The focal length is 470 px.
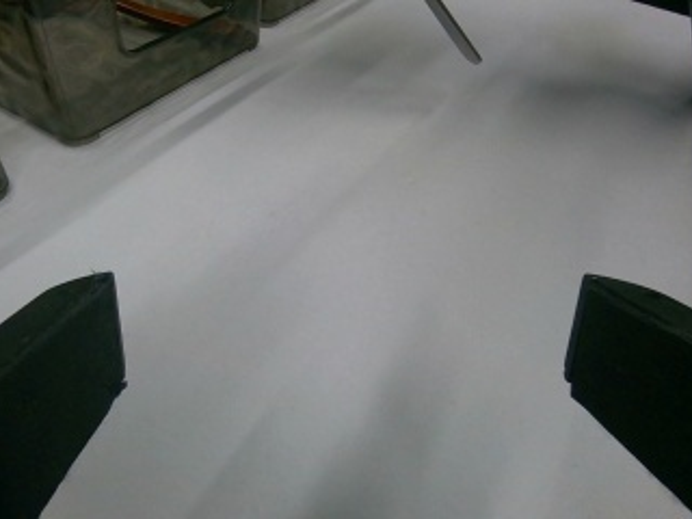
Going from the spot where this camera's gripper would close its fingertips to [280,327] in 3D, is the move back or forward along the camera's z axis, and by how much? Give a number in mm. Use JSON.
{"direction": "forward", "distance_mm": 51}

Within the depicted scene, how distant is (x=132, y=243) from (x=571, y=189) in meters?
0.216

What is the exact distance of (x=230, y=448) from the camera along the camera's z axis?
13.5cm

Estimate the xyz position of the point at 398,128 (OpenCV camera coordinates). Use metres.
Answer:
(0.029, -0.073, 0.265)

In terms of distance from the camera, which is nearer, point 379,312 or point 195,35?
point 379,312

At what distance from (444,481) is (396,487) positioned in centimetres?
1.5

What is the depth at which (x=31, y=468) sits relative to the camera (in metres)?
0.061

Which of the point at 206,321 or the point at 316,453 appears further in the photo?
the point at 206,321

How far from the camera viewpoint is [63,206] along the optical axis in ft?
0.601

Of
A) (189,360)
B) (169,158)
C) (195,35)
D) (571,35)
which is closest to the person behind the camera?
(189,360)

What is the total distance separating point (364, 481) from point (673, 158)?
27.3 cm

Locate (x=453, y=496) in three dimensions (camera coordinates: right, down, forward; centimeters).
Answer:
(3.1, 6.9, 13.9)

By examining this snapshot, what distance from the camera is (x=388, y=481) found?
0.452 ft

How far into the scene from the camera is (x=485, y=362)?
172 millimetres

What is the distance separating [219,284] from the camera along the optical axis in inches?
6.80

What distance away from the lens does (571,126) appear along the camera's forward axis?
0.298 meters

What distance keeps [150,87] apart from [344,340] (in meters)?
0.162

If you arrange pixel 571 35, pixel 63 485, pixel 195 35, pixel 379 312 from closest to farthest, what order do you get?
pixel 63 485, pixel 379 312, pixel 195 35, pixel 571 35

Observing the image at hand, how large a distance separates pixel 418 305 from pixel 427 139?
0.116m

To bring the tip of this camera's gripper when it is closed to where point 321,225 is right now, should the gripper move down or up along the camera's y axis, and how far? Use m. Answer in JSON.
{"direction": "up", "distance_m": 0.022}

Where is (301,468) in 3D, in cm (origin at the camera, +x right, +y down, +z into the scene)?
(-1.3, 6.1, 13.5)

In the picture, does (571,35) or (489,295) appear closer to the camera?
(489,295)

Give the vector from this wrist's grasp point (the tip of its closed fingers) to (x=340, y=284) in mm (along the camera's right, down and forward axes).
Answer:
(-2, 2, 69)

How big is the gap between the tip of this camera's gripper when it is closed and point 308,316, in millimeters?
59

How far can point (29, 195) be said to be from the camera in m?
0.184

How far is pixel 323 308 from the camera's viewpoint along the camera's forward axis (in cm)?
17.4

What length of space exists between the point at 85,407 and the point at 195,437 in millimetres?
65
